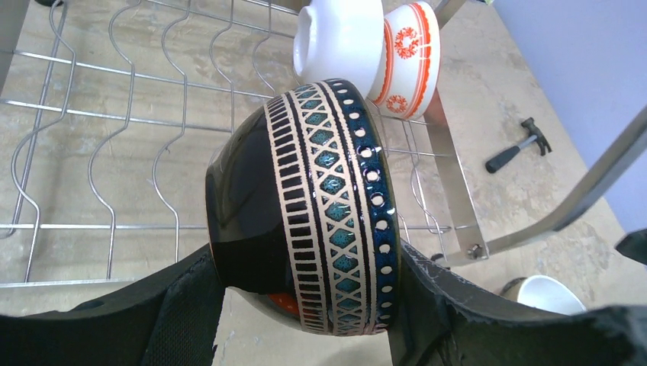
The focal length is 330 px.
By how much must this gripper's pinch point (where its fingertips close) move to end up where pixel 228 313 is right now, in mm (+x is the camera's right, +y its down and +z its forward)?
(-71, 75, 108)

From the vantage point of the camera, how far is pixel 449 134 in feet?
1.10

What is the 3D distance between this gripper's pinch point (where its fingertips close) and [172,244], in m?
0.16

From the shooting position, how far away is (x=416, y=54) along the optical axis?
28.2cm

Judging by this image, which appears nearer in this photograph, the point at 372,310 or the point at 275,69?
the point at 372,310

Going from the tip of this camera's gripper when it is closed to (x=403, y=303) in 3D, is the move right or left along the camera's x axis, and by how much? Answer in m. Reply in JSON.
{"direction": "right", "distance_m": 0.031}

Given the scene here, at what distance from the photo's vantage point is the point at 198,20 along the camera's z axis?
0.36 m

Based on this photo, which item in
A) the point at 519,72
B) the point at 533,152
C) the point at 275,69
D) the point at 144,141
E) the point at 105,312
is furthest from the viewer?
the point at 519,72

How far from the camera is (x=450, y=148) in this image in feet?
1.09

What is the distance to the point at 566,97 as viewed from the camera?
24.25 inches

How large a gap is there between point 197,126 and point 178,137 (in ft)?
0.07

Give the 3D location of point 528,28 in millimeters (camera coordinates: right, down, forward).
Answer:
(410, -323, 666)

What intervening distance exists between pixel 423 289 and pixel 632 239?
179 millimetres

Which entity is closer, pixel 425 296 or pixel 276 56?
pixel 425 296

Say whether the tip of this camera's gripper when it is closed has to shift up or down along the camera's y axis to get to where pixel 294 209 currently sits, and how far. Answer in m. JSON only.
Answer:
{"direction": "up", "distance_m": 0.018}

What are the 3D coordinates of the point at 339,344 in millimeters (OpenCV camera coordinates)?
(10, 136, 281)

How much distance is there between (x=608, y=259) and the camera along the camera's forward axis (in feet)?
1.62

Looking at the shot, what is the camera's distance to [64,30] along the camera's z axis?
29.3 cm

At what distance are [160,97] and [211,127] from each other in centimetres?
5.4

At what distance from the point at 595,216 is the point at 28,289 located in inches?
27.69

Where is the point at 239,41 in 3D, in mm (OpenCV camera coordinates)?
(-101, -164, 370)

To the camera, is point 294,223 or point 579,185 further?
point 579,185

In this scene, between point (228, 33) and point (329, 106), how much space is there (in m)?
0.32

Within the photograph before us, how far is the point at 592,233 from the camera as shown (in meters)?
0.50

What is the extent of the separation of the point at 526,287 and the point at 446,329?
0.948ft

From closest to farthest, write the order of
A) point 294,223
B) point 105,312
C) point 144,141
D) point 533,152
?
1. point 105,312
2. point 294,223
3. point 144,141
4. point 533,152

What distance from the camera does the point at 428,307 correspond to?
8.2 centimetres
